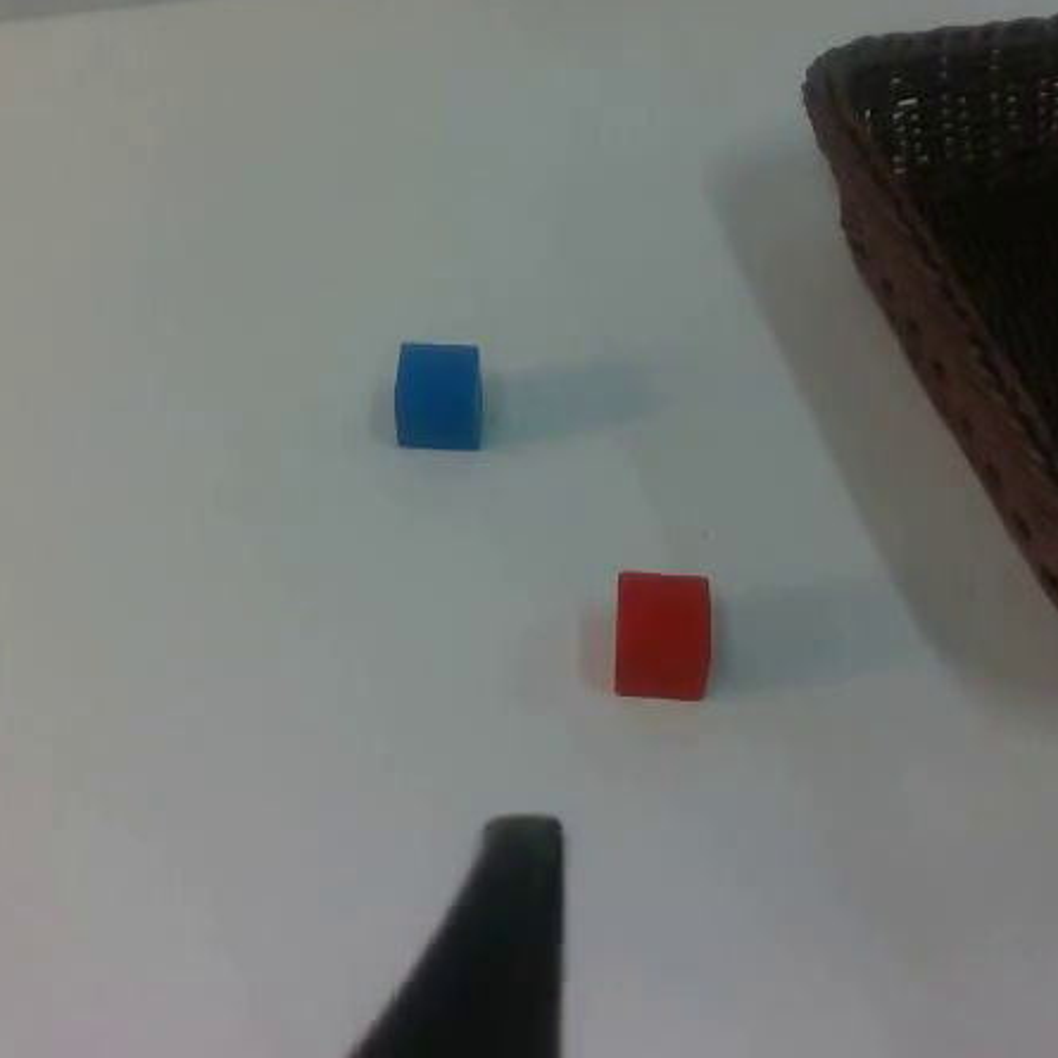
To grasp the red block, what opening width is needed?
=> 30 millimetres.
